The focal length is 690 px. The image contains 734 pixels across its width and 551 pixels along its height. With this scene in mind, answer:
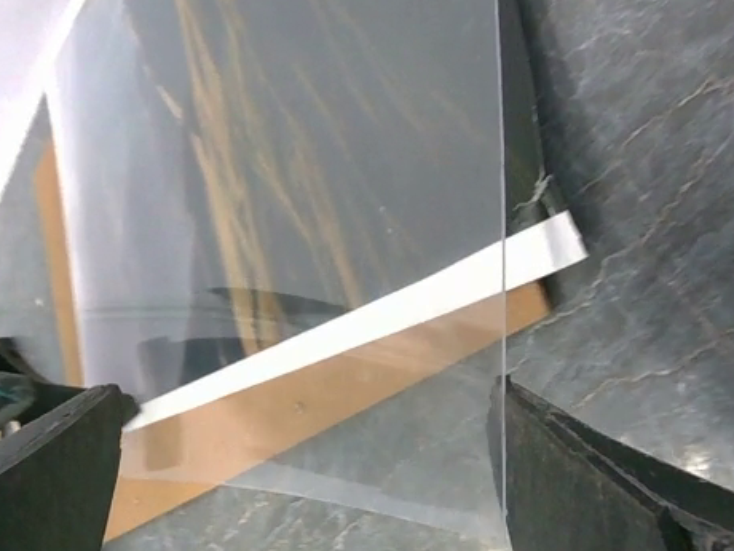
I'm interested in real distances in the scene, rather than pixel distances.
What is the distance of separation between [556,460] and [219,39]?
0.270 m

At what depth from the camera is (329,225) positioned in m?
0.258

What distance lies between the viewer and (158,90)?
372 mm

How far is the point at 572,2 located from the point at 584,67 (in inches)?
0.70

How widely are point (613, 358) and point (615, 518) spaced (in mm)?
90

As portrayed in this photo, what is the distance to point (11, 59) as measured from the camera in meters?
0.554

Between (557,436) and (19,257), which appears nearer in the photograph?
(557,436)

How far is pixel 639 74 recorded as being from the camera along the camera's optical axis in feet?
0.561

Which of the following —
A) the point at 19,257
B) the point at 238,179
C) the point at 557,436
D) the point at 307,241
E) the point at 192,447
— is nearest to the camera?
the point at 557,436

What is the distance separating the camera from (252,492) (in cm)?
30.4

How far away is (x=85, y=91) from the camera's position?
460mm

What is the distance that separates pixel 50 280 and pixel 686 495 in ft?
1.742

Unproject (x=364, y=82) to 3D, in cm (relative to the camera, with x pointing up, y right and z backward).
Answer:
(6.6, -0.1, -24.3)

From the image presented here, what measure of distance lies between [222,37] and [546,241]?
0.663 feet

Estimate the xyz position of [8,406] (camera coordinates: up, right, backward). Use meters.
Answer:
(-0.061, -0.166, -0.304)

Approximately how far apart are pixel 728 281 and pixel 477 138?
0.259ft

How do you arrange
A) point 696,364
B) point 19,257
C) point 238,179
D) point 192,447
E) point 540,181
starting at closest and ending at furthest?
point 696,364 → point 540,181 → point 238,179 → point 192,447 → point 19,257

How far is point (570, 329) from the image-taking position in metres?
0.184

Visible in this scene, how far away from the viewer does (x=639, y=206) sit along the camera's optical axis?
0.561ft

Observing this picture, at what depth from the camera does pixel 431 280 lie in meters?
0.217

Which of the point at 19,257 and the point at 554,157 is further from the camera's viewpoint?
the point at 19,257

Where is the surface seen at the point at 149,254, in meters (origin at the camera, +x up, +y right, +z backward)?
(0.012, -0.124, -0.383)

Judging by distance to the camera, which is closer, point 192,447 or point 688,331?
point 688,331
